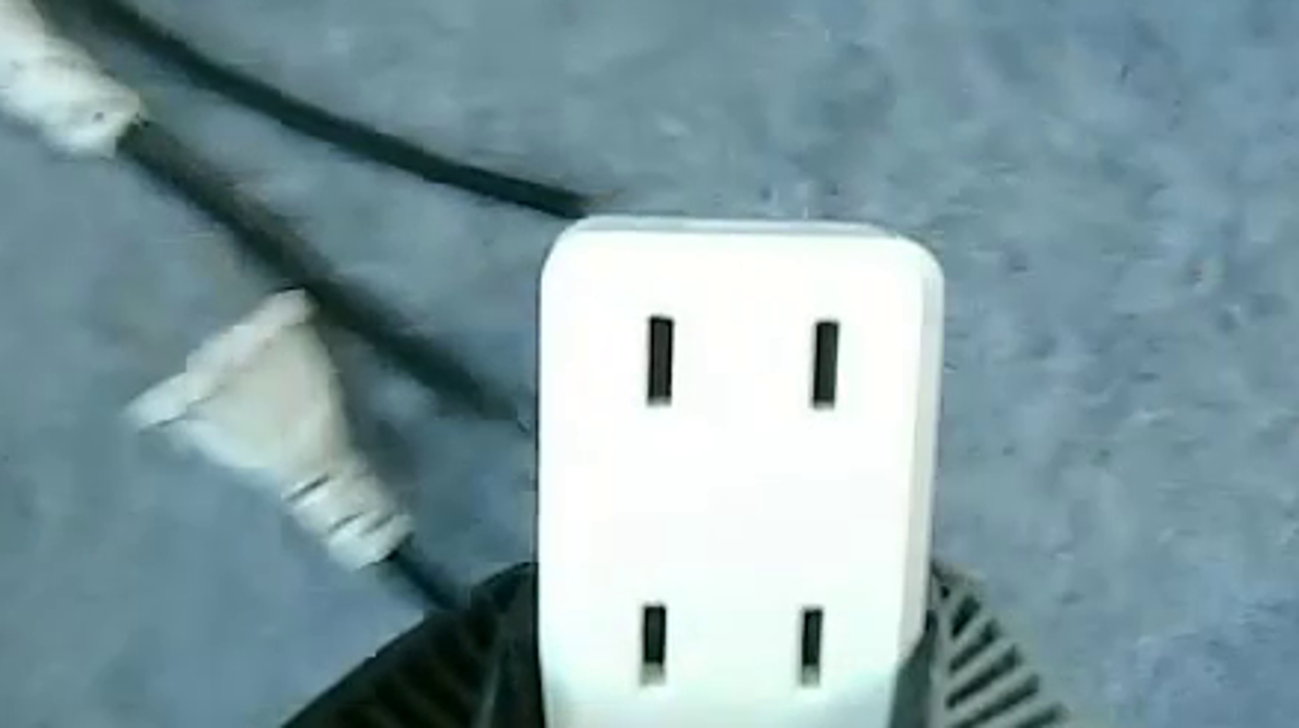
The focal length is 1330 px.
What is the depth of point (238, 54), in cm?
18.6
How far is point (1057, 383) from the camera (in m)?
0.191
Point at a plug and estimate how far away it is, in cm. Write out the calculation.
Location: (741, 377)
Edge pixels: (540, 556), (928, 564)
Size in the image = sqrt((928 - 540)^2 + (564 - 556)^2) = 388 px
Physical size ≈ 3.4 cm
Depth = focal length * physical size / size in the image = 1330 * 3.4 / 388 = 11.7 cm
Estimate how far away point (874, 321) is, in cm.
10.9
